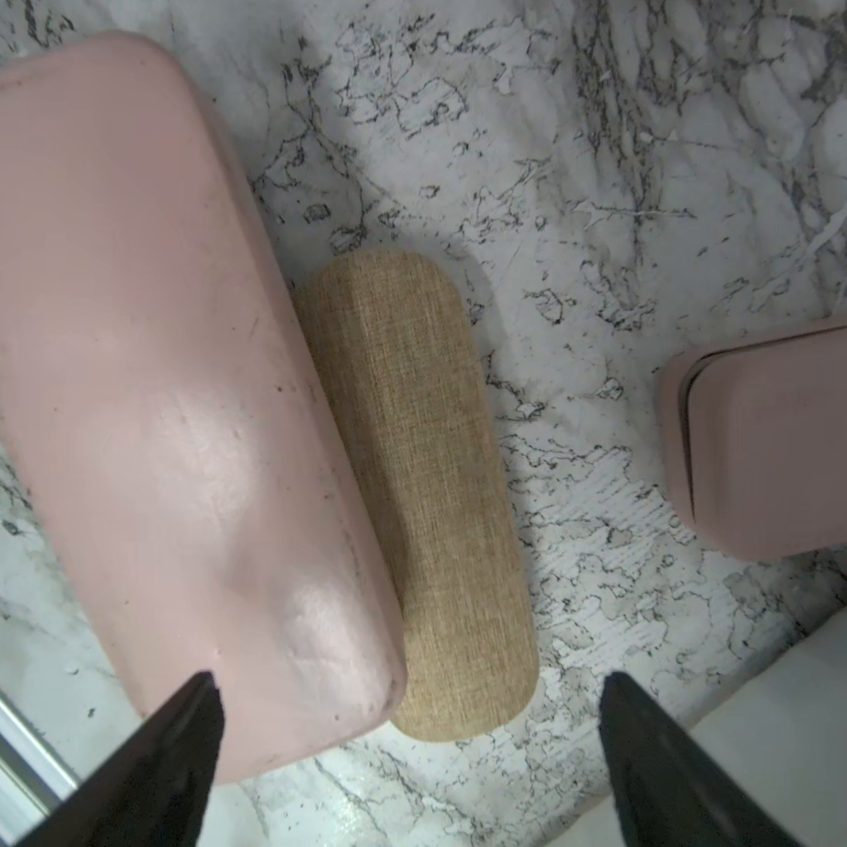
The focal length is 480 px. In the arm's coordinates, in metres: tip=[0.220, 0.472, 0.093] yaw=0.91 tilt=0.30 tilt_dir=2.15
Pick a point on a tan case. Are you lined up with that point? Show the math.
Tan case: at (418, 497)
Spot straight below the gripper: (402, 572)
Gap right in the picture: about 0.004 m
Gap up in the picture: about 0.021 m
Picture right, in the arm's axes = (cos(yaw), sin(yaw)) = (cos(0.91), sin(0.91)) = (0.614, 0.790)
Picture up, in the arm's axes = (-sin(yaw), cos(yaw)) = (-0.790, 0.614)
Move = gap right * picture right + gap up * picture up = 0.004 * (0.614, 0.790) + 0.021 * (-0.790, 0.614) = (-0.014, 0.016) m
New position = tip + move = (0.220, 0.472) + (-0.014, 0.016) = (0.206, 0.488) m
Length of the move = sqrt((-0.014)^2 + 0.016^2) = 0.021 m
Lined up (within 0.02 m)? 0.021 >= 0.02, so no
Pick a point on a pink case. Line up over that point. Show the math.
Pink case: at (132, 410)
Spot straight below the gripper: (402, 572)
Gap right in the picture: about -0.059 m
Gap up in the picture: about 0.049 m
Picture right, in the arm's axes = (cos(yaw), sin(yaw)) = (cos(0.91), sin(0.91)) = (0.614, 0.790)
Picture up, in the arm's axes = (-sin(yaw), cos(yaw)) = (-0.790, 0.614)
Move = gap right * picture right + gap up * picture up = -0.059 * (0.614, 0.790) + 0.049 * (-0.790, 0.614) = (-0.075, -0.017) m
New position = tip + move = (0.220, 0.472) + (-0.075, -0.017) = (0.145, 0.455) m
Length of the move = sqrt((-0.075)^2 + (-0.017)^2) = 0.077 m
Already lined up (within 0.02 m)? 0.077 >= 0.02, so no
